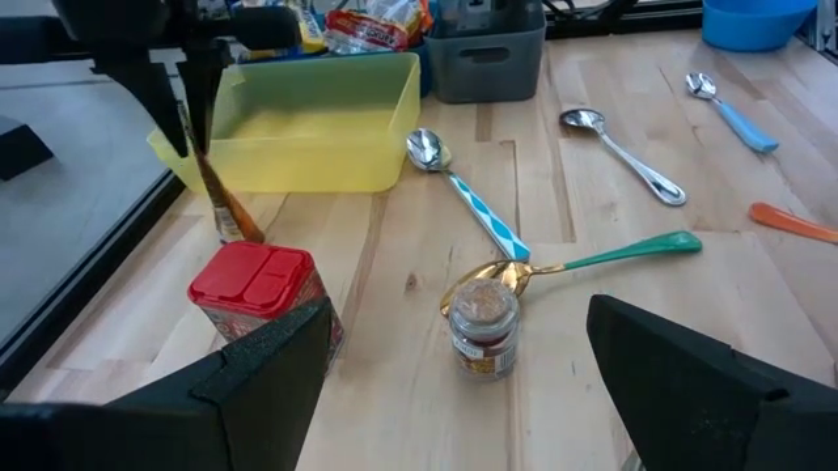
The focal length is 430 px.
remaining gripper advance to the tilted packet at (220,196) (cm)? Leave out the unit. 23.1
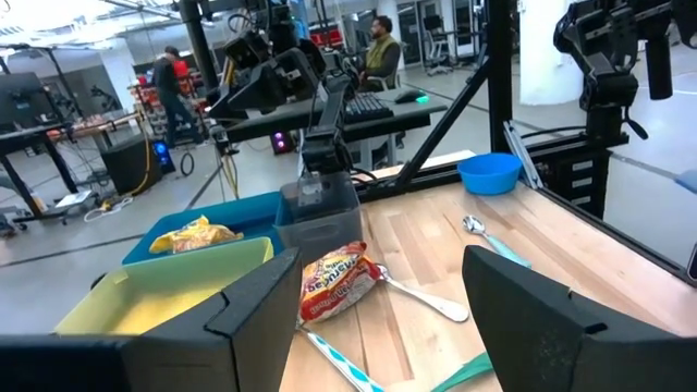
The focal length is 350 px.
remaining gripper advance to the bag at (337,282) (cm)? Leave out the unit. 26.9
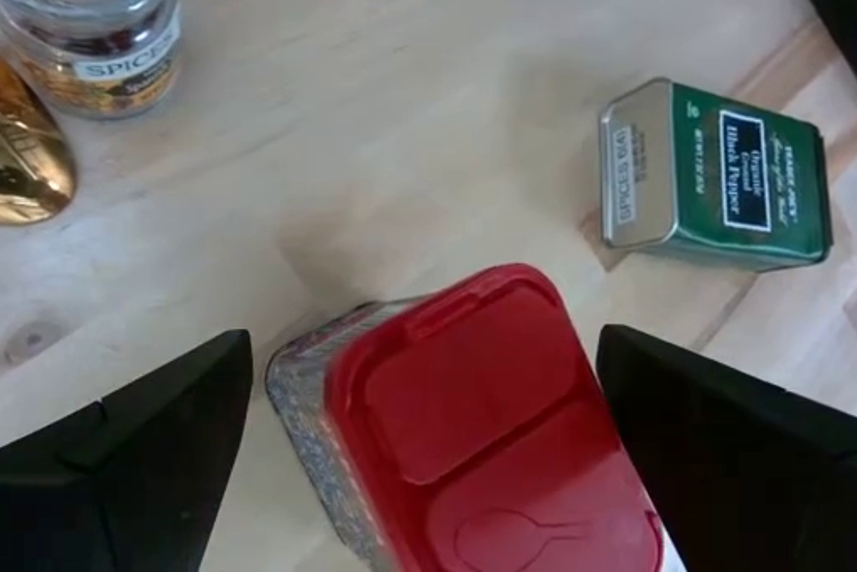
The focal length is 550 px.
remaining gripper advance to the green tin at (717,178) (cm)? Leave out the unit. 9.5
